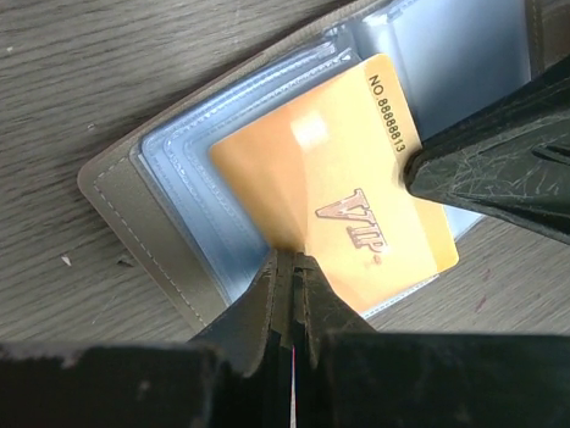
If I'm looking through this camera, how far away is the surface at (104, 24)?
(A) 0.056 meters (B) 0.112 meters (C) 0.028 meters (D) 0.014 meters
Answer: (B)
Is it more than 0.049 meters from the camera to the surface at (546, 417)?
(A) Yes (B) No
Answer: (B)
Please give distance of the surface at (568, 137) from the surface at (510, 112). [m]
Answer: 0.016 meters
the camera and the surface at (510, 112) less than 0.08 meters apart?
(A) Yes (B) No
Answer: (B)
